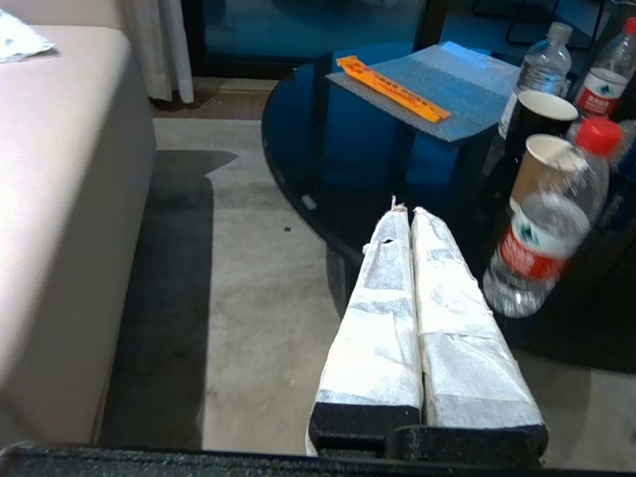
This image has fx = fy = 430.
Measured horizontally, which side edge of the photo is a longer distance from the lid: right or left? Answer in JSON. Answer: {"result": "left"}
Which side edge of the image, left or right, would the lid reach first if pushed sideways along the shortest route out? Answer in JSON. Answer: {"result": "right"}
